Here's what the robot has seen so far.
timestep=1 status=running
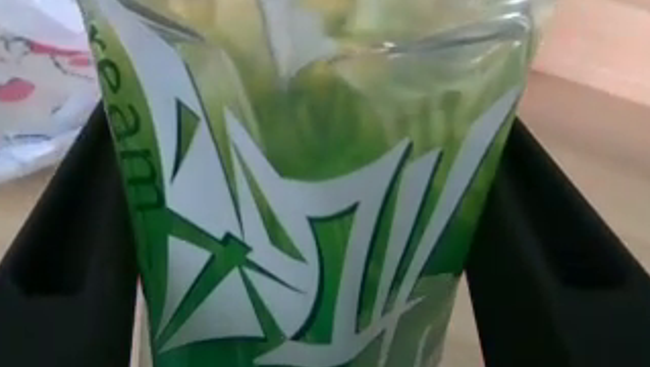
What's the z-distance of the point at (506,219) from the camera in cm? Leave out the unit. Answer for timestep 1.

9.5

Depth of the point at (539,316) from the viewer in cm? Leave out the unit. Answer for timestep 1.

8.3

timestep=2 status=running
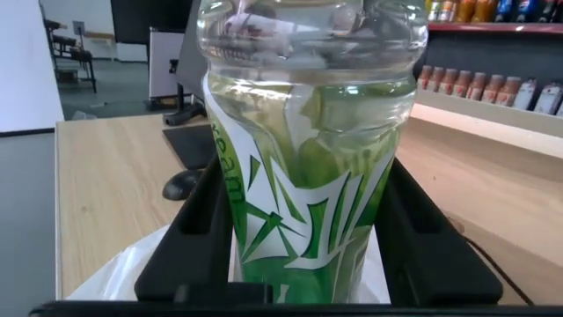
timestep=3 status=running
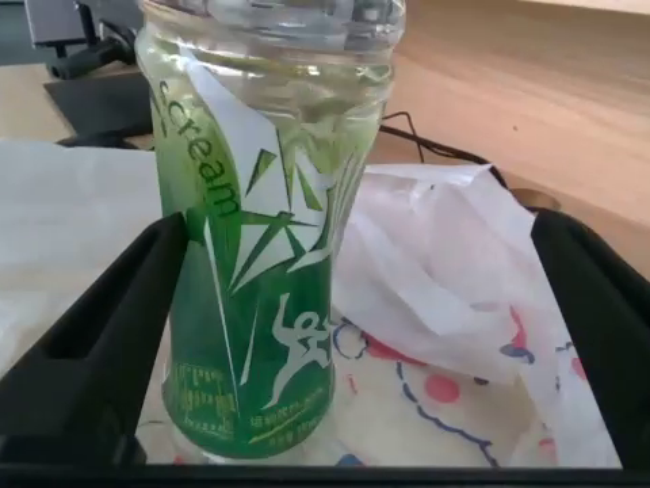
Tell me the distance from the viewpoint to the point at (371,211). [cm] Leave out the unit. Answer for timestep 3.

26.8

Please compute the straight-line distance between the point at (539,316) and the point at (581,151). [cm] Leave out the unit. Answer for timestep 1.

46.3

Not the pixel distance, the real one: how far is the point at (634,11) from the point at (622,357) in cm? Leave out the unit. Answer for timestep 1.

54.8

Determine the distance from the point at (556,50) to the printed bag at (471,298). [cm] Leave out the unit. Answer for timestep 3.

27.1

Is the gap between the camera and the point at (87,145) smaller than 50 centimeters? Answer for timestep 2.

no

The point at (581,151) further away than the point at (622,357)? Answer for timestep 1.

yes

